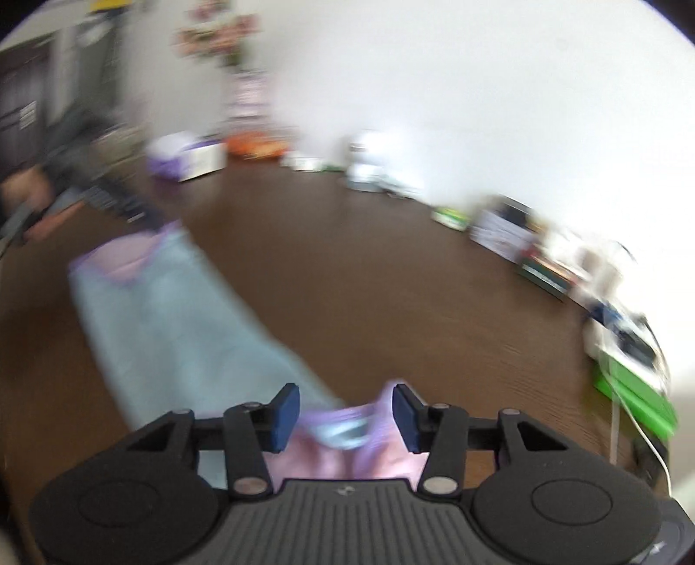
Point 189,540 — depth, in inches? 1.5 inches.
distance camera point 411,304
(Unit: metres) 0.370 metres.
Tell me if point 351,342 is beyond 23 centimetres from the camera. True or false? True.
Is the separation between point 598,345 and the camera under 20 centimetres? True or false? False.
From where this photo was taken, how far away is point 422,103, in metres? 0.557 metres.
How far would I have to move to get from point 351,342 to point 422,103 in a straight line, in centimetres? 55.4 centimetres.
